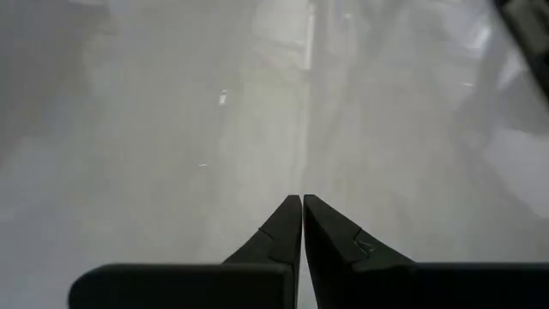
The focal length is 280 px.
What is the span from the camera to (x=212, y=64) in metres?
0.210

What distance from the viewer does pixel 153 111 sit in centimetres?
18.0

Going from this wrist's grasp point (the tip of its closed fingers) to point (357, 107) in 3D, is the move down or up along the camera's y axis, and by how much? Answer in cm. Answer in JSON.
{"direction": "up", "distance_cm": 5.7}

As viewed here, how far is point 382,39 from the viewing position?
0.261 meters

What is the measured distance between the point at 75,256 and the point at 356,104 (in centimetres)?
19.7

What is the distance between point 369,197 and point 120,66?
19.1 centimetres

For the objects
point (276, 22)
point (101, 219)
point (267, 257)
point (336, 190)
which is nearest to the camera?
point (267, 257)

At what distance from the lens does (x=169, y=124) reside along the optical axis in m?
0.177

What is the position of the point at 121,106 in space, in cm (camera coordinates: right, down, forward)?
(-10.0, -3.3, 17.8)

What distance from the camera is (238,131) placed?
18.2cm

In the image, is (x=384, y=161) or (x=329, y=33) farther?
(x=329, y=33)

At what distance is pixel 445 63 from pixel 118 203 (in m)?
0.288

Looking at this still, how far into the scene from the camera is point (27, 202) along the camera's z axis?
140 mm

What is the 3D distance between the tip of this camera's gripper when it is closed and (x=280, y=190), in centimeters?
5.6

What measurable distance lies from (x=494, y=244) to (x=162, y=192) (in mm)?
201

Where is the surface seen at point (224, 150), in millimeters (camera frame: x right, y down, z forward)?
(-33, -4, 173)

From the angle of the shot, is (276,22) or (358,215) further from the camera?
(276,22)

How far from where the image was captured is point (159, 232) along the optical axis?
0.143m

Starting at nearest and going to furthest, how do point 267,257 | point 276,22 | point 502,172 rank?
1. point 267,257
2. point 502,172
3. point 276,22

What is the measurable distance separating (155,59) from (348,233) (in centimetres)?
19.3

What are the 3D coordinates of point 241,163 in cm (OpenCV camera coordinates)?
(-2.2, 0.4, 17.0)

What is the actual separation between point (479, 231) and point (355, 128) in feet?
0.332

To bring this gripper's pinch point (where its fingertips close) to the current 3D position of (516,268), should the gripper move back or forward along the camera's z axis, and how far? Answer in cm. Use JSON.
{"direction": "back", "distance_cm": 7.5}

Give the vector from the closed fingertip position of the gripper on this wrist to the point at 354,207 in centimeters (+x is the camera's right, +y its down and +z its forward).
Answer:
(3.7, 1.1, 5.8)

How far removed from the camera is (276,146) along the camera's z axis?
181 mm

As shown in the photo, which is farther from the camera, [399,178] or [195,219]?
[399,178]

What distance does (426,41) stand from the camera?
27.0 centimetres
